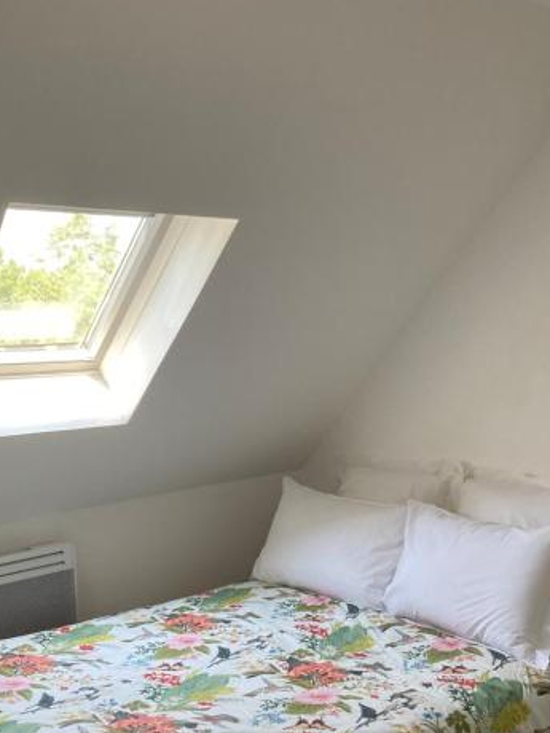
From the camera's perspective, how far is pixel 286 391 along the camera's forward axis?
3.73 meters

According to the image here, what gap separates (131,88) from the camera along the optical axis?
2.35 m

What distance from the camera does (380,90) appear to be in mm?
2760

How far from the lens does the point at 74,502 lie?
357 centimetres

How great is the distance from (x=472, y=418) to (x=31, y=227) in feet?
5.31

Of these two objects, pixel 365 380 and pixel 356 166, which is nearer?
pixel 356 166

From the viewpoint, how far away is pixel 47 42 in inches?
84.4

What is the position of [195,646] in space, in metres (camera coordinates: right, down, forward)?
(-0.23, 0.81, 2.98)

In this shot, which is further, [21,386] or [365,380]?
[365,380]

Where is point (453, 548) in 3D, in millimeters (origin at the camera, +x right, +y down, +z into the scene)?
(539, 551, 3101)

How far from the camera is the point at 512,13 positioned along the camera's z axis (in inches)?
109

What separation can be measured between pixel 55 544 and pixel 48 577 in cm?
12

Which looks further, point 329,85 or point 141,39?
point 329,85

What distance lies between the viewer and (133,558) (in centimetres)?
377

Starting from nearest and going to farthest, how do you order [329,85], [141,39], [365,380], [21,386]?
[141,39] < [329,85] < [21,386] < [365,380]

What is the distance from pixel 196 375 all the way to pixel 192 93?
1.13m

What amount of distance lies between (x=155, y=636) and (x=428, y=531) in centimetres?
90

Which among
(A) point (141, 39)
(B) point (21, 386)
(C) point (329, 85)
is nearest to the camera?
(A) point (141, 39)

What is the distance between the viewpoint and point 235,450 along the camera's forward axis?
3.87m

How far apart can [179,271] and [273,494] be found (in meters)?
1.35

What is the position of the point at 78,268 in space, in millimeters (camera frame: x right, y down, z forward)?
(-608, -302, 3255)

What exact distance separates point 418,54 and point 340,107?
0.78 ft

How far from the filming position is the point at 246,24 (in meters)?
2.35
